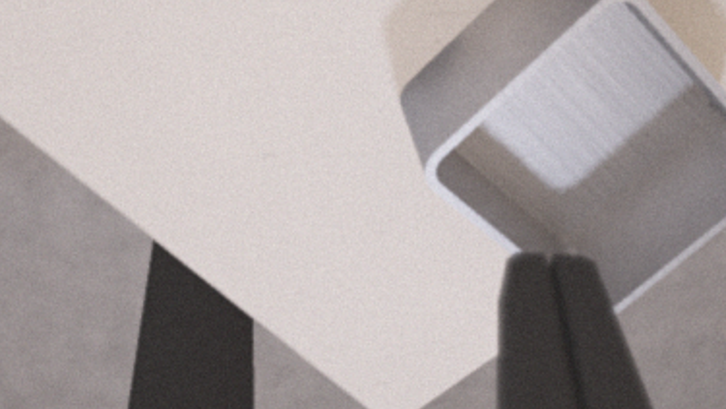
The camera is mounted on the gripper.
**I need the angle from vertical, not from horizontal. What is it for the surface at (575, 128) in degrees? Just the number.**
90

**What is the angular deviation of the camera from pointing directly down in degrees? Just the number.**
34

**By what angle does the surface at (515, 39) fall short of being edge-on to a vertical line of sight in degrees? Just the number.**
0

